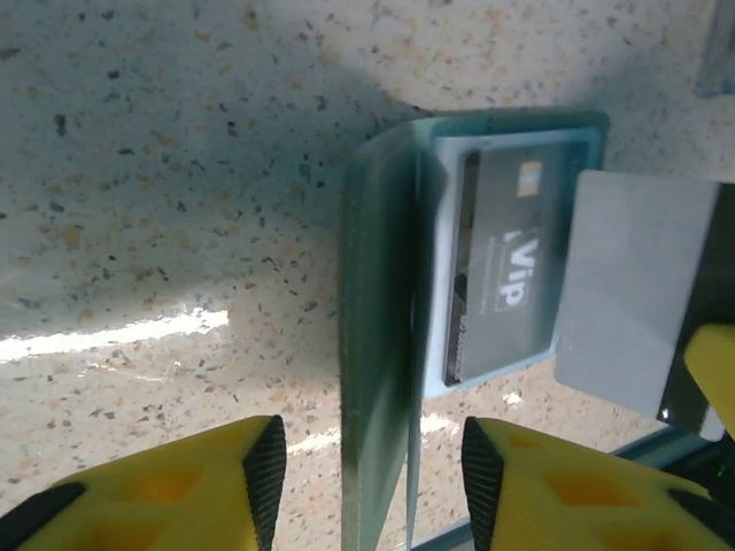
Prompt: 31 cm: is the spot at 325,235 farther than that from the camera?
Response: No

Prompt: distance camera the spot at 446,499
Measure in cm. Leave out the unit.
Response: 21.5

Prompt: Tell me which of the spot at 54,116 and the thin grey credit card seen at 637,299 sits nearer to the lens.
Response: spot at 54,116

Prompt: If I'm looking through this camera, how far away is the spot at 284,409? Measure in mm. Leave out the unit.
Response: 148

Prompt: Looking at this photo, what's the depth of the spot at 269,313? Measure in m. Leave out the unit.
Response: 0.133

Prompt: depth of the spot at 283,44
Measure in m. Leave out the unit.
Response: 0.107

